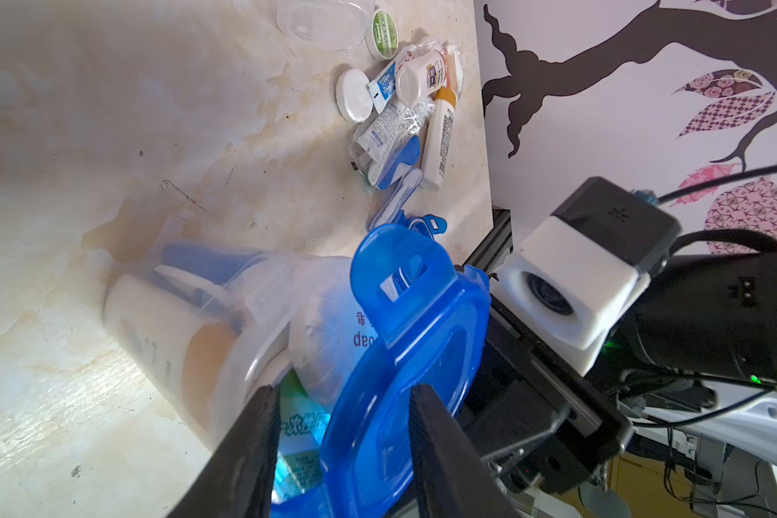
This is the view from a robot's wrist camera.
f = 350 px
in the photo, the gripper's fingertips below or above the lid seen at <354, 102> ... below
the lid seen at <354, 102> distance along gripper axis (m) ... 0.265
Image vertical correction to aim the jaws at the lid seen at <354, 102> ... up
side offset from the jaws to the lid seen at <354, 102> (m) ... 0.014 to the right
